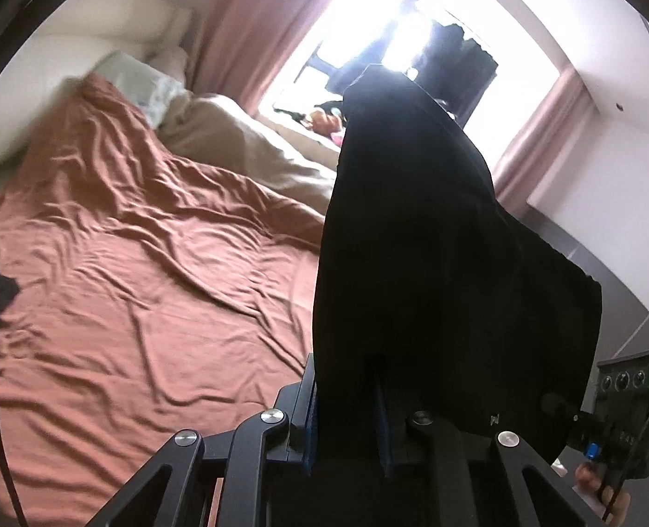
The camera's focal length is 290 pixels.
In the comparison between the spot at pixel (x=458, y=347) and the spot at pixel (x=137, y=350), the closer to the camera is the spot at pixel (x=458, y=347).
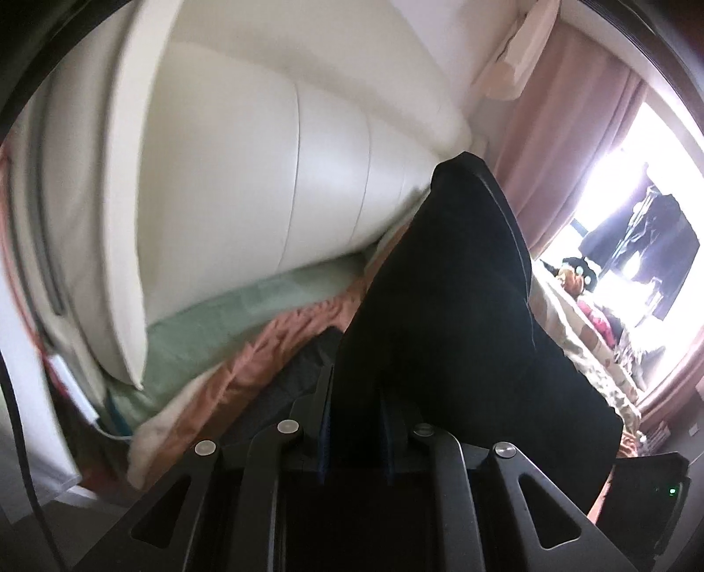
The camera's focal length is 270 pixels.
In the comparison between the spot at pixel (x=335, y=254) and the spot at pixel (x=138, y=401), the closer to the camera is the spot at pixel (x=138, y=401).
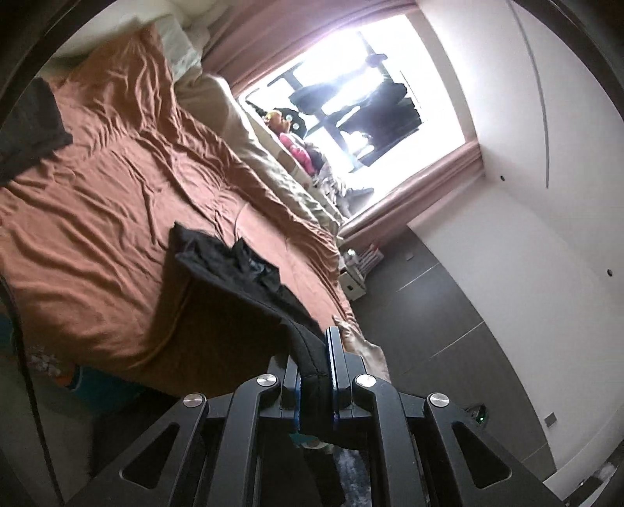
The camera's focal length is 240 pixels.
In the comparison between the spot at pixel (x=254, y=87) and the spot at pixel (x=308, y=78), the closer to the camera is the spot at pixel (x=254, y=87).
